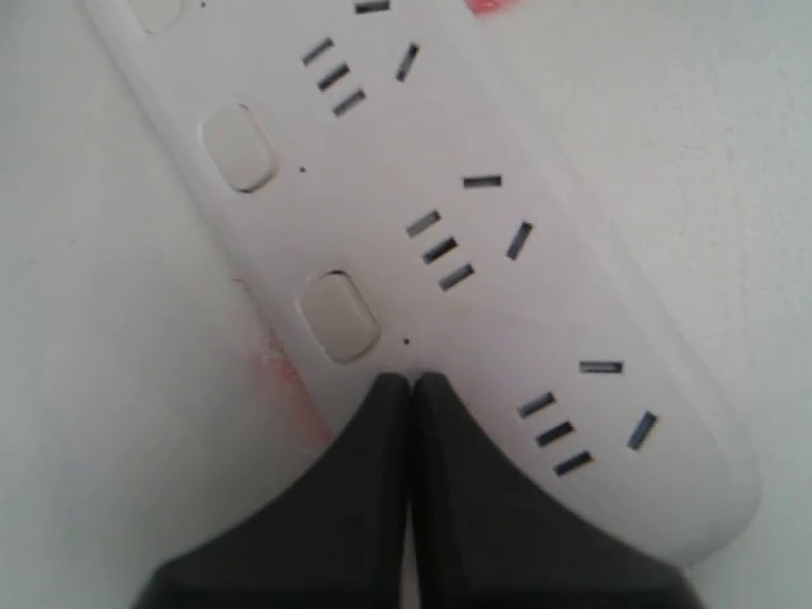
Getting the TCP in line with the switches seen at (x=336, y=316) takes 1.6 cm left and 2.0 cm up.
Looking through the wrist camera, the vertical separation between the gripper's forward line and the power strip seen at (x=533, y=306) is 2.5 cm up.
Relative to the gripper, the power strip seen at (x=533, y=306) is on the right.
